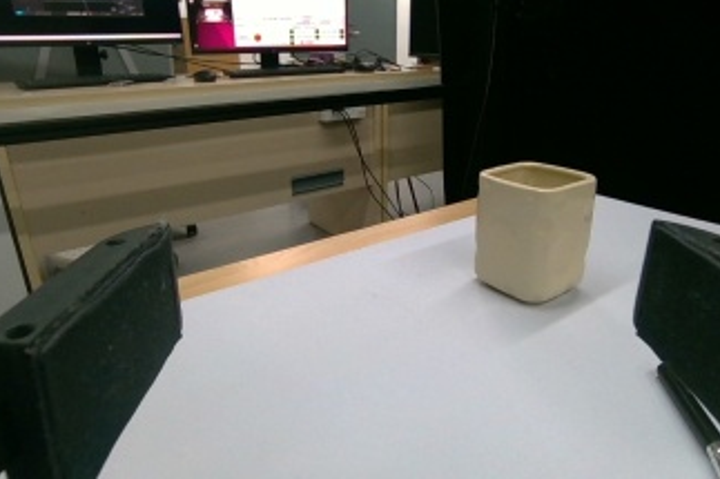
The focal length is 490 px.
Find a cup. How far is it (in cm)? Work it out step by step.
Location: (536, 194)
Endpoints: (475, 226), (590, 238)
Span in the image = √((590 - 475)² + (238 - 226)²) = 116 px
Actual span ≈ 10.0 cm
Depth = focal length × actual span / span in the image = 490 × 10.0 / 116 = 42.2 cm
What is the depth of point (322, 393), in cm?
32.6
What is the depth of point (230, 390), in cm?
32.9
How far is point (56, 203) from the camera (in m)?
1.30
